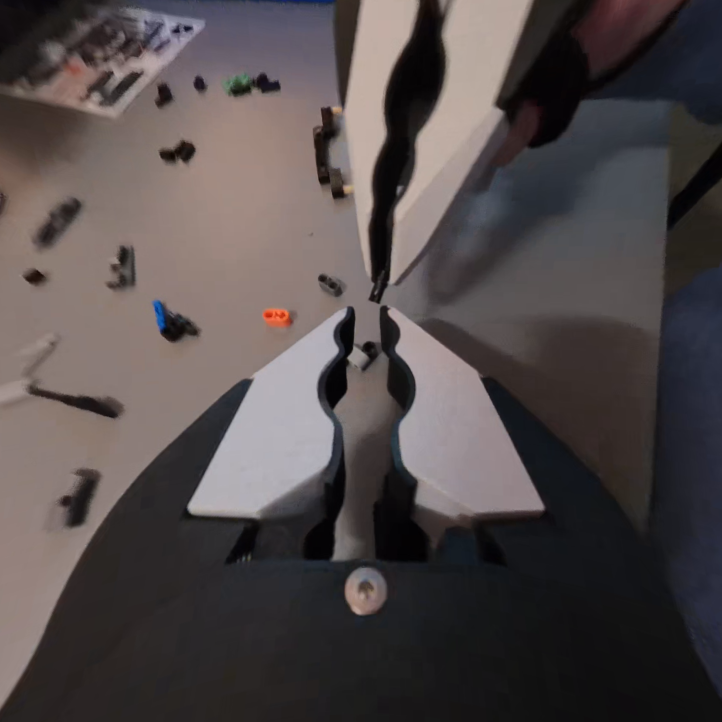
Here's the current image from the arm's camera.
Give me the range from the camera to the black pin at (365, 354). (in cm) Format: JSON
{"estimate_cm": 18.8}
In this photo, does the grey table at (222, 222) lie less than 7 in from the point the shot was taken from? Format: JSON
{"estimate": false}
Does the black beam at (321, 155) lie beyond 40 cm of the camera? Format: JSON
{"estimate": false}
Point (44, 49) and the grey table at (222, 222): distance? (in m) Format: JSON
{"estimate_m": 0.343}
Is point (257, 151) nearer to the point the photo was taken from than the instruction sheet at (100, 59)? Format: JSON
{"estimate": true}
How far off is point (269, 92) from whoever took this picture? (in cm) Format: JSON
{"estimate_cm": 29.2}
